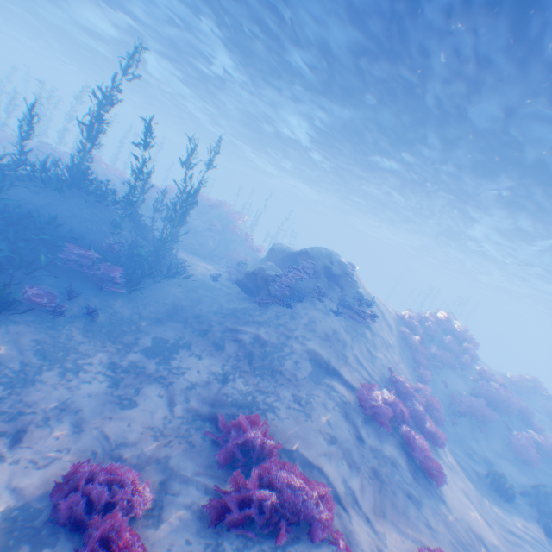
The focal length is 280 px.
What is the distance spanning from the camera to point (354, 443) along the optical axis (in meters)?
7.77

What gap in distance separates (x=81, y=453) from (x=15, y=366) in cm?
304

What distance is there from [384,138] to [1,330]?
20.4m

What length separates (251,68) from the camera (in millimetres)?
17328

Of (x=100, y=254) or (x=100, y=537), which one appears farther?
(x=100, y=254)

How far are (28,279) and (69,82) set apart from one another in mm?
77438

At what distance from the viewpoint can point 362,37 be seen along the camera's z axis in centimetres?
1088

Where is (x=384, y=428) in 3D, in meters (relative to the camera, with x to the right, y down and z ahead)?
(3.42, 4.81, 8.73)

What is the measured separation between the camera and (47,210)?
10641 mm

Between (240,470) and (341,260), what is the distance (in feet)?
35.3

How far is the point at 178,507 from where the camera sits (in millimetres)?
5141

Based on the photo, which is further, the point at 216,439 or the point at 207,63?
the point at 207,63

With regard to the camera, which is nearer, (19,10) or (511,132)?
(511,132)

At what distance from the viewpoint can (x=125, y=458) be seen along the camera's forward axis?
5918 mm

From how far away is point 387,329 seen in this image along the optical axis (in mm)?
14555

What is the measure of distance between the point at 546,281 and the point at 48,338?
1734 inches

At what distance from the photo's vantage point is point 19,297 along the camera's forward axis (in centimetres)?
844

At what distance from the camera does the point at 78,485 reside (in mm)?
4832

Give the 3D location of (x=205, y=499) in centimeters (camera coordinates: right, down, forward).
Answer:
(-136, 433, 534)

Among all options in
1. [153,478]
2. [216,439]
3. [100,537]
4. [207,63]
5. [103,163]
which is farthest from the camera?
[103,163]

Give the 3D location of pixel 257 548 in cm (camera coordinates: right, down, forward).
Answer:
(-31, 457, 463)

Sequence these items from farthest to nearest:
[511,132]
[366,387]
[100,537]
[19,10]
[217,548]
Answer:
[19,10] > [511,132] > [366,387] > [217,548] > [100,537]

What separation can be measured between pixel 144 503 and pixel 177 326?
5.98m
